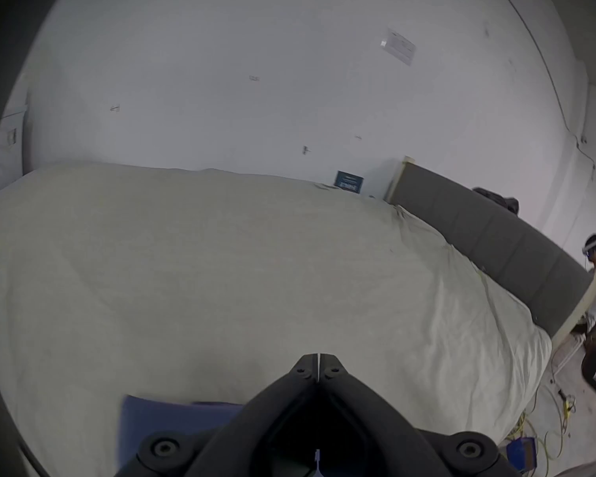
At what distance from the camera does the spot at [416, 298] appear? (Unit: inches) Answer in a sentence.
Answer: The distance from the camera to the spot at [416, 298] is 18.1 inches.
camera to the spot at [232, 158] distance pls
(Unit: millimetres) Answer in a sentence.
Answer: Measured from the camera, the spot at [232, 158] is 1008 millimetres away.
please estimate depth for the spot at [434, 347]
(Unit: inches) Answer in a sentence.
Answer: In this image, the depth of the spot at [434, 347] is roughly 13.1 inches.
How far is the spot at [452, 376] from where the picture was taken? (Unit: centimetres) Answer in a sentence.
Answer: The z-distance from the camera to the spot at [452, 376] is 27.5 centimetres.
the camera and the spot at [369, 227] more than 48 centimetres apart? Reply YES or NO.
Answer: YES.
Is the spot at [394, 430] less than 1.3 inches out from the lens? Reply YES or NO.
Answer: NO.
